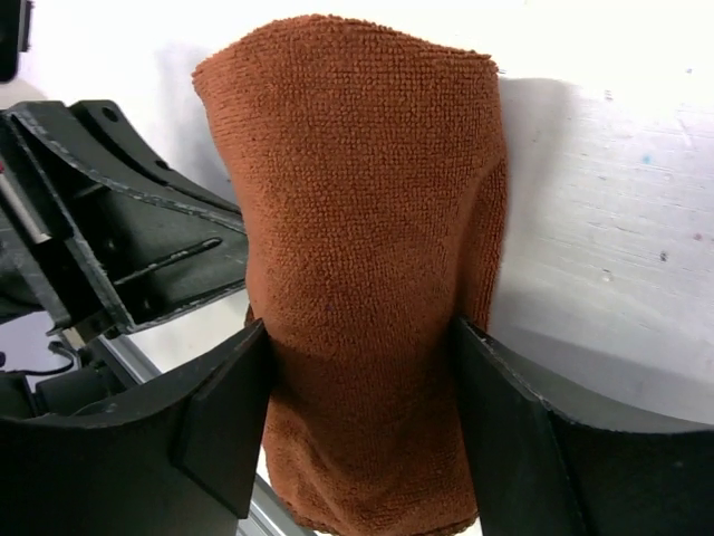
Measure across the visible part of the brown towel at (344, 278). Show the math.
True size: about 7.5 cm
Endpoints: (247, 290), (498, 261)
Size in pixels = sqrt((498 - 247)^2 + (290 - 261)^2) = 253 px
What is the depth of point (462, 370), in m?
0.13
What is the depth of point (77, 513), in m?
0.05
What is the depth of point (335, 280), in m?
0.11
